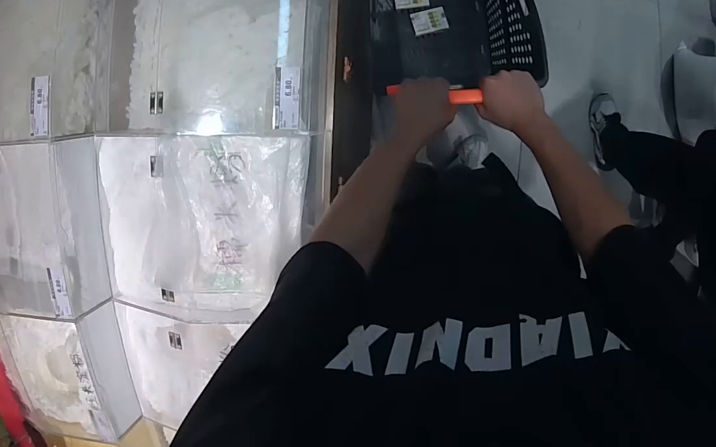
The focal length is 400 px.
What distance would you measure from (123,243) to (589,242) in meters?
0.761

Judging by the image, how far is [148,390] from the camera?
80.1 cm

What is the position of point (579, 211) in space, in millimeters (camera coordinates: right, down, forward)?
(259, -11, 418)

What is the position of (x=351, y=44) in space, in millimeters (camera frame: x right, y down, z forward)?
(-13, -424, 886)

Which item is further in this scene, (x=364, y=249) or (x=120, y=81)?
(x=120, y=81)

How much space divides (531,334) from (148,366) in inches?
31.89

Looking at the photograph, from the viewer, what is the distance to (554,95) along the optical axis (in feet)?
4.368

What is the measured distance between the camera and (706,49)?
3.610 ft

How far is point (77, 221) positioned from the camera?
606 mm

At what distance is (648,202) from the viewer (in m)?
1.328

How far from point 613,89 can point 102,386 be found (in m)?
1.841

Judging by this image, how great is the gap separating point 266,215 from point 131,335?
43.7cm

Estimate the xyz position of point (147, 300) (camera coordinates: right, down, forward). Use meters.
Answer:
(-0.404, 0.155, 0.689)

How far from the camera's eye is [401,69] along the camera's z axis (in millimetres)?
1285

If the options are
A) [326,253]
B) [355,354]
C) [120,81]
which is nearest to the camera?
[355,354]

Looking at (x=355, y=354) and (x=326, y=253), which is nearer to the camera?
(x=355, y=354)

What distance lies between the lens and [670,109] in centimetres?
119.1

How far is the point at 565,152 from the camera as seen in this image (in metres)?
0.462

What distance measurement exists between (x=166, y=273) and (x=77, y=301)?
8.37 inches

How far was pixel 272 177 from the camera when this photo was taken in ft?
2.066

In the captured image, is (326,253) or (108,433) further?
(108,433)

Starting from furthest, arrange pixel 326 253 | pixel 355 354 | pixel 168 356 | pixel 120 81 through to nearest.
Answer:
pixel 168 356
pixel 120 81
pixel 326 253
pixel 355 354

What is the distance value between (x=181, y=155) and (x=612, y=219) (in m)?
0.612
